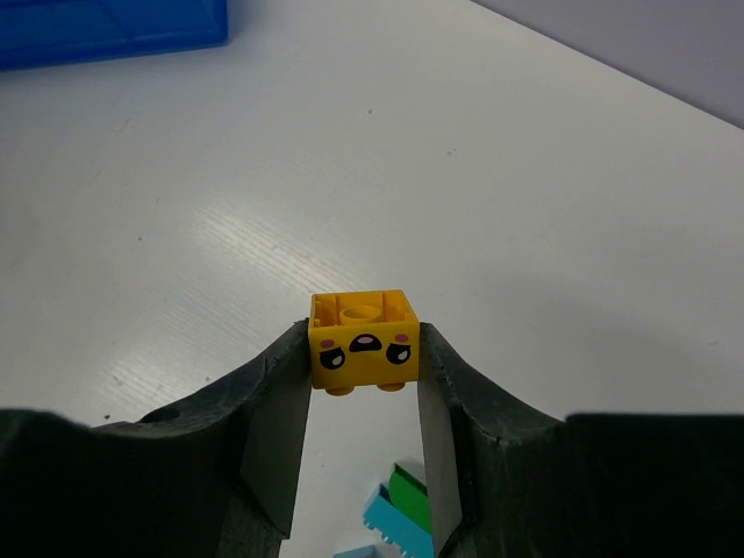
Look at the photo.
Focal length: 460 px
dist the yellow face brick near 363,334 to the blue bin near 42,31? Tell me briefly.
Roughly 0.45 meters in a straight line.
checking depth order, the yellow face brick or the blue bin nearer the camera? Tell me briefly.
The yellow face brick is in front.
How much is the width of the yellow face brick? Tell me briefly.
That'd be about 0.03 meters.
